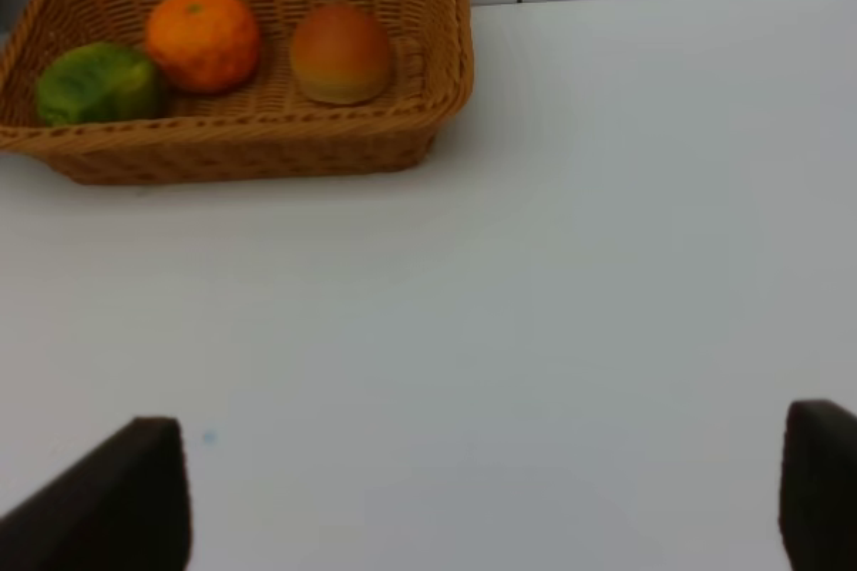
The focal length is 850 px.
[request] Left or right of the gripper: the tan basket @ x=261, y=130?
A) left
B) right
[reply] A
